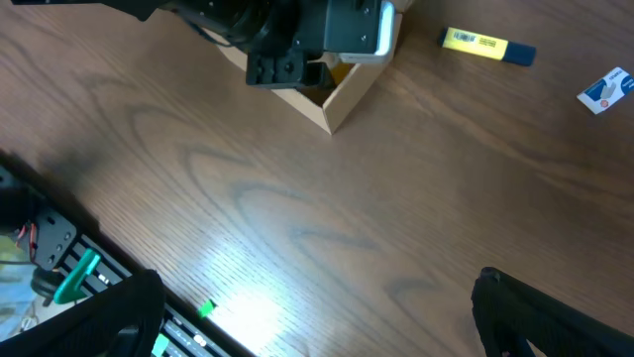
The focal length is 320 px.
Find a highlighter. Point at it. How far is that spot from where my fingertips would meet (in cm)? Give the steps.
Where the fingertips would meet: pixel (313, 295), depth ≈ 9.5 cm
Highlighter: pixel (466, 41), depth ≈ 40.9 cm
Ahead = object depth − fingertip depth = 40.9 − 9.5 = 31.4 cm
Right of the fingertips ≈ 19.5 cm
Down from the fingertips ≈ -20.9 cm
Distance = √(ahead² + right² + down²) = √(31.4² + 19.5² + (-20.9)²) = 42.5 cm
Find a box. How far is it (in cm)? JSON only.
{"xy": [327, 112], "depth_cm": 34.5}
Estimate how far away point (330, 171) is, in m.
0.423
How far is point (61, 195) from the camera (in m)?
0.473
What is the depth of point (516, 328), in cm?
7.5
